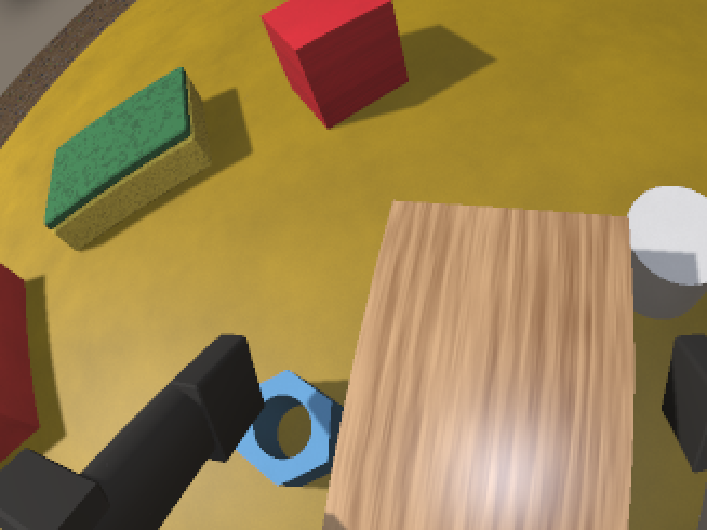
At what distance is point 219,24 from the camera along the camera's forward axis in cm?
31.1

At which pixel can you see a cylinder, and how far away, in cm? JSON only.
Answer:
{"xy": [675, 249], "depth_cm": 10.9}

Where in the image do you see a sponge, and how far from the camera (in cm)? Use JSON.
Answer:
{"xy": [128, 159], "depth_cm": 20.6}

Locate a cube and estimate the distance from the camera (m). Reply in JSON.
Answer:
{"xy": [338, 48], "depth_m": 0.182}

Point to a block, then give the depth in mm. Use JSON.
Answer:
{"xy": [483, 453], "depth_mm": 79}

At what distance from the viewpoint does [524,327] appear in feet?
0.29

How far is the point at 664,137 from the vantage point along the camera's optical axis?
158 millimetres

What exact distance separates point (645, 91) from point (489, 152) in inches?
3.46

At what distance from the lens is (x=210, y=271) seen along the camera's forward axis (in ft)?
0.64

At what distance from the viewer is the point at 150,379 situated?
0.586ft

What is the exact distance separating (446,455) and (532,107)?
6.49 inches

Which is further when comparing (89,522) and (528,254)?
(528,254)

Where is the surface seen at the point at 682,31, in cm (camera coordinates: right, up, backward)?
(18.3, 13.7, -18.5)

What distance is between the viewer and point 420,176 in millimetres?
185

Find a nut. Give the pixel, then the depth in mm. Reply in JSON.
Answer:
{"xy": [269, 429], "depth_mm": 147}

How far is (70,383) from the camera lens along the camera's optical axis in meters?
0.19

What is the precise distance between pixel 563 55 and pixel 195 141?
0.19 m

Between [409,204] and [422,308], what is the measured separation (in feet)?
0.09

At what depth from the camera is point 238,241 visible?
19.7cm

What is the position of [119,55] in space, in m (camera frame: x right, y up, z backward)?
(-0.223, 0.174, -0.347)
